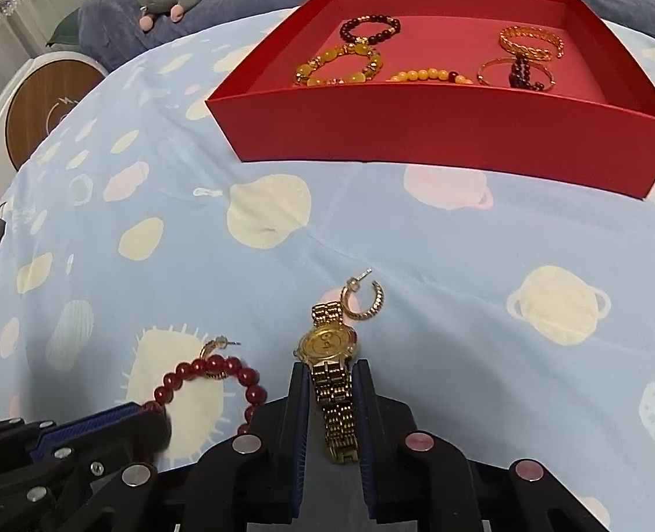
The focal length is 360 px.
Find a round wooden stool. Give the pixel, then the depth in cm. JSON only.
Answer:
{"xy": [46, 109], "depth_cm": 77.0}

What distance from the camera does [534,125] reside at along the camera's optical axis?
130 mm

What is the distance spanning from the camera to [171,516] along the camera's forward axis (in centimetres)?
5.9

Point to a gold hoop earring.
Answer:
[364,298]

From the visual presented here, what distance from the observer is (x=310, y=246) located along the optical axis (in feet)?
0.544

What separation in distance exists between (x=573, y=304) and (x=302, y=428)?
0.112m

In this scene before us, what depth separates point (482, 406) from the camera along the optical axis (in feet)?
0.358

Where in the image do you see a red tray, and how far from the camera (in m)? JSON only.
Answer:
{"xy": [441, 133], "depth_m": 0.154}

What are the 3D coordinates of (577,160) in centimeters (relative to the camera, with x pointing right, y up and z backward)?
(11.6, 5.1, -13.4)

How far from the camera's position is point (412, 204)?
164 millimetres

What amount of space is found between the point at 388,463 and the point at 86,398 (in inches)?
6.47

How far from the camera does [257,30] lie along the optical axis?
38.4cm

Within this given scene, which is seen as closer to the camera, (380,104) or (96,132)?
(380,104)

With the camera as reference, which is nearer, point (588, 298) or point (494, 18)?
point (588, 298)

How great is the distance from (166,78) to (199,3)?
2.497 ft

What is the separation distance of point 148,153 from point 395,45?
0.227 m

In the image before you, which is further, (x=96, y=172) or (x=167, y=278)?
(x=96, y=172)

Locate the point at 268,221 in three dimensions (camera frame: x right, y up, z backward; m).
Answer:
(-0.030, 0.023, -0.182)

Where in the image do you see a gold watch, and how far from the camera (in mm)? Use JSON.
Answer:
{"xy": [328, 345], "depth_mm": 128}

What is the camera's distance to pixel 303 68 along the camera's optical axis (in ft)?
0.837

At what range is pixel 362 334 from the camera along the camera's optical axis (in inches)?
5.37
